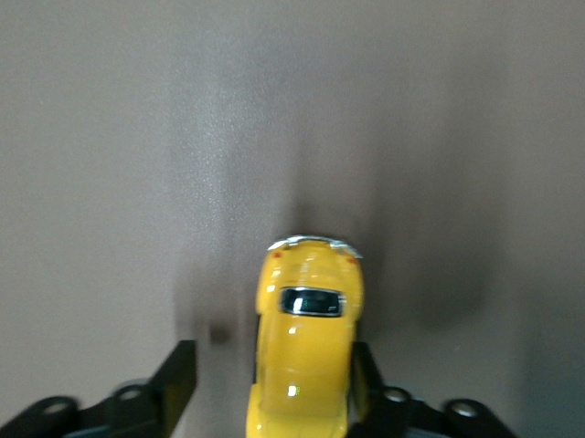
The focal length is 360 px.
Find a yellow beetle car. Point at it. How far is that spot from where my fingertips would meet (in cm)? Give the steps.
Where the fingertips would meet: at (273, 356), depth ~ 16.4 cm
Yellow beetle car: at (309, 297), depth ~ 12.8 cm
Forward = object depth - fingertip depth = 12.8 - 16.4 = -3.6 cm
Right of the fingertips ~ 1.5 cm
Down from the fingertips ~ -3.5 cm
Total distance = sqrt(forward**2 + right**2 + down**2) = sqrt((-3.6)**2 + 1.5**2 + (-3.5)**2) = 5.2 cm
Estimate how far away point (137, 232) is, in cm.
15.3
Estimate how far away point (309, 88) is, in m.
0.144
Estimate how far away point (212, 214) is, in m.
0.152
